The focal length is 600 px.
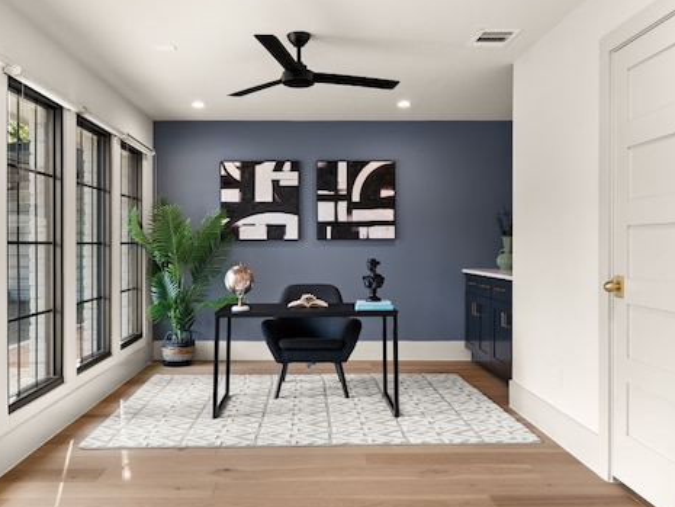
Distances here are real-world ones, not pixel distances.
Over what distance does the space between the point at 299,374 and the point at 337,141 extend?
2.39 m

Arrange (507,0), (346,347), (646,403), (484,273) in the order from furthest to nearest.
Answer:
(484,273)
(346,347)
(507,0)
(646,403)

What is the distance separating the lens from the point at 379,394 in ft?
15.5

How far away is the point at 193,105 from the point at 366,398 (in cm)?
301

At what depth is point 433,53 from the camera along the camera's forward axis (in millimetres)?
4123

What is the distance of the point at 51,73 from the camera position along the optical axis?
12.2 feet

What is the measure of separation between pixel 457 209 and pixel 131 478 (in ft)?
14.3

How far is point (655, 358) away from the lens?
266 centimetres

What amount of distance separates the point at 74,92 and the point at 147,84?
790 millimetres

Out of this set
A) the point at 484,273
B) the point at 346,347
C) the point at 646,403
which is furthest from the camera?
the point at 484,273

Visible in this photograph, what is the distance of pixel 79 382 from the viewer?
13.4 feet

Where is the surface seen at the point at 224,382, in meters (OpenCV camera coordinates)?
(-0.98, 1.12, 5.19)

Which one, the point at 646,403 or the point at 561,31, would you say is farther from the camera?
the point at 561,31

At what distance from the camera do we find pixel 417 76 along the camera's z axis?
4680mm

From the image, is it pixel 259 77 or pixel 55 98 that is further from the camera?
pixel 259 77

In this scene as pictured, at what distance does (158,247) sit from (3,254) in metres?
2.50

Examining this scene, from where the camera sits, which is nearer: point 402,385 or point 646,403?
point 646,403

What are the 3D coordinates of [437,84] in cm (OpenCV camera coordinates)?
(81, -137, 494)

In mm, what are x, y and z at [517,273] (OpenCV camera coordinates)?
(1251, 141, 4281)

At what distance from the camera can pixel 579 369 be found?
133 inches

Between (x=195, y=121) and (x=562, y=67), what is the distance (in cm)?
381

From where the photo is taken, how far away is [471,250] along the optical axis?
20.9 feet

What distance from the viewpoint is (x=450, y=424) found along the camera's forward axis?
3916mm
